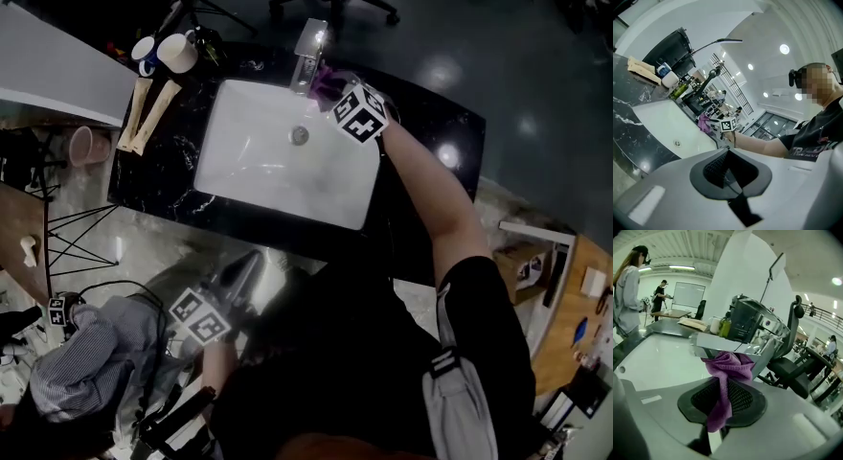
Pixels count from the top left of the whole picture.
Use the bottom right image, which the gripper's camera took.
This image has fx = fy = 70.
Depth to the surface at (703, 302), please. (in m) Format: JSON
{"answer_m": 1.701}
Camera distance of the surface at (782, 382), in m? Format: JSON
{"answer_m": 0.432}
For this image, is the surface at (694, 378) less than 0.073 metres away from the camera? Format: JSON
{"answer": false}
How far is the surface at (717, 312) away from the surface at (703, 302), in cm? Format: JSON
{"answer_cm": 131.2}
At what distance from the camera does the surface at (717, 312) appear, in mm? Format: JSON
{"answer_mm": 826}
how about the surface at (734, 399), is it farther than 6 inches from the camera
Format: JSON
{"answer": false}
